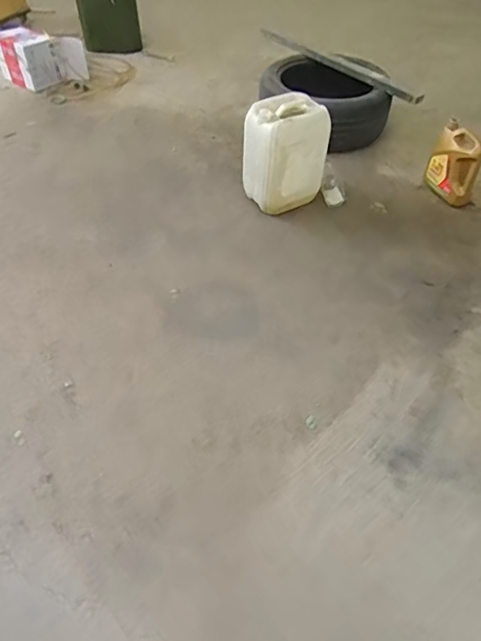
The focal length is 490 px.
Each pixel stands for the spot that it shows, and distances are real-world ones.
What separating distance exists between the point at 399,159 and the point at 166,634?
1838 millimetres

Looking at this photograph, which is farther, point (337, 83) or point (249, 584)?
point (337, 83)

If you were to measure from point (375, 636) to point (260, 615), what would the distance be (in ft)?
0.813

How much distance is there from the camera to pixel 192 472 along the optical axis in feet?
4.012

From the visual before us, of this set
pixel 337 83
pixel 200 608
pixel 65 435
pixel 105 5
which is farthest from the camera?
pixel 105 5

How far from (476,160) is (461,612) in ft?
4.558

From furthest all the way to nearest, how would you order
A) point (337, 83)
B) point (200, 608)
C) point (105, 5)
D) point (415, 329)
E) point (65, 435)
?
point (105, 5) → point (337, 83) → point (415, 329) → point (65, 435) → point (200, 608)

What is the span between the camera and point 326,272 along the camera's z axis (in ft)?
5.328

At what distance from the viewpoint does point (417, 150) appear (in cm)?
199.3

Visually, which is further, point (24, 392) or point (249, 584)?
point (24, 392)

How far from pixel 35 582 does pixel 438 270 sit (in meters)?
1.442

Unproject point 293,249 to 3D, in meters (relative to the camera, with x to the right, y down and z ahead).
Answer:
(0.180, -0.242, 1.669)

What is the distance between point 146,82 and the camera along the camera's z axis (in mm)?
2474

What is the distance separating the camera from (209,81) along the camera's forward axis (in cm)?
249.2

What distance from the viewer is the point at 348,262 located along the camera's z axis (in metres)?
1.633

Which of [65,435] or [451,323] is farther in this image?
[451,323]

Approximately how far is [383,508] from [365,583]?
0.174 meters

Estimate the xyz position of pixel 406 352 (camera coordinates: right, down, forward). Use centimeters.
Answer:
(49.4, 9.6, 145.0)

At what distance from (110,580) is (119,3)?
253.2cm

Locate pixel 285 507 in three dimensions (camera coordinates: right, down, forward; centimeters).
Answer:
(11.1, 45.6, 119.3)

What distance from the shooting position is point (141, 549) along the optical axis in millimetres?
1110

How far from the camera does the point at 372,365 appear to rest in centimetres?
142.9

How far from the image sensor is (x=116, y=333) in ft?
4.696
